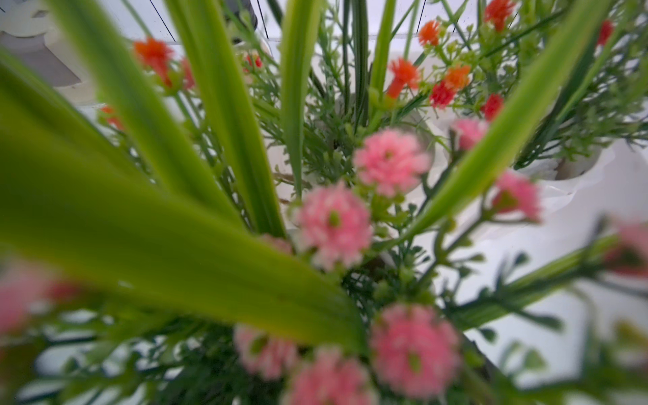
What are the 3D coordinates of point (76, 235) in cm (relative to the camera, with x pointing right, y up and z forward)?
(-3.5, -0.4, 3.0)

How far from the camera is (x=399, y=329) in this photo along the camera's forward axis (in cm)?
5.4

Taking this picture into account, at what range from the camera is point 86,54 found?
0.037 m

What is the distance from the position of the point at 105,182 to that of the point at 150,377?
0.170 ft

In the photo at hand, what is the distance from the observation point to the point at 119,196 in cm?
3.5

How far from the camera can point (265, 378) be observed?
53 mm

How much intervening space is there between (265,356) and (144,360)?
0.107 ft

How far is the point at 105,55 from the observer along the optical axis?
0.038m

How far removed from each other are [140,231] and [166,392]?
0.151 ft

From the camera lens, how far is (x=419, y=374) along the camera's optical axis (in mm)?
50

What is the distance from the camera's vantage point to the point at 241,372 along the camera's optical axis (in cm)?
6.0

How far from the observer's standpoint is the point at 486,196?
0.180 feet

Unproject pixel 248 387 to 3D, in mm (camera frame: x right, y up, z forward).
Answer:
(-23, -45, 60)

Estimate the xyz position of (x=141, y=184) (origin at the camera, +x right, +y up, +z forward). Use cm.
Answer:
(-3.3, 0.3, 3.8)

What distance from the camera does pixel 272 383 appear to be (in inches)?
2.38
